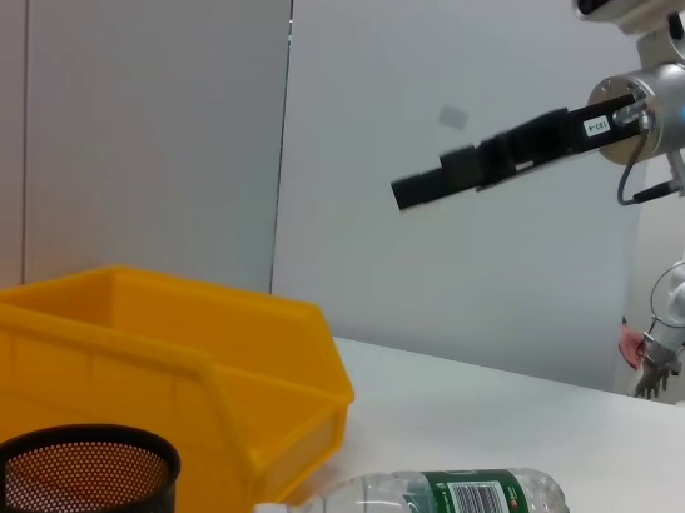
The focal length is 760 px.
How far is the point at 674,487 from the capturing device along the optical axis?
586 mm

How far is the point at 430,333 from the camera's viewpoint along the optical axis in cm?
87.3

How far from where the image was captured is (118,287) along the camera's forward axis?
60.3 centimetres

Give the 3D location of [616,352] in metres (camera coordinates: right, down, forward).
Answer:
(0.292, 0.102, 0.818)

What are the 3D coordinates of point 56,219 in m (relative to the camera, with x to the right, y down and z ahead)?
(-0.207, -0.027, 0.558)

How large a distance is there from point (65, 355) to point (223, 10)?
395 millimetres

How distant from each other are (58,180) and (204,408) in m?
0.225

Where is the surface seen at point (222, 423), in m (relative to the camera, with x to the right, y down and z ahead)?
(-0.067, 0.093, 0.427)

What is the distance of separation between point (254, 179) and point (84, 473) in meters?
0.518

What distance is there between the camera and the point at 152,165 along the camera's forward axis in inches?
25.90

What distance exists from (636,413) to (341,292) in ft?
1.131

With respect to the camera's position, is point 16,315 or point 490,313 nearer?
point 16,315

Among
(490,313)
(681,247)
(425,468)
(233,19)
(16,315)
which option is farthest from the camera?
(681,247)

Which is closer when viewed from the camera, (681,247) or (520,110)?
(520,110)

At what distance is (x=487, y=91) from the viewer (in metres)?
0.816

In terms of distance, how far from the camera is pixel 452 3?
2.661 feet

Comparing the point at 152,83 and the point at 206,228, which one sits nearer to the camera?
the point at 152,83

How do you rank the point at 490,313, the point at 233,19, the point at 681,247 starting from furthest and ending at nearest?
the point at 681,247
the point at 490,313
the point at 233,19

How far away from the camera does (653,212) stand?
2.647 meters

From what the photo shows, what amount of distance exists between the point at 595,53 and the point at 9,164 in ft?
1.865

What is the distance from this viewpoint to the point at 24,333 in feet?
1.580

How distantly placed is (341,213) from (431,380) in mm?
230

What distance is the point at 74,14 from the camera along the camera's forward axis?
0.542 meters
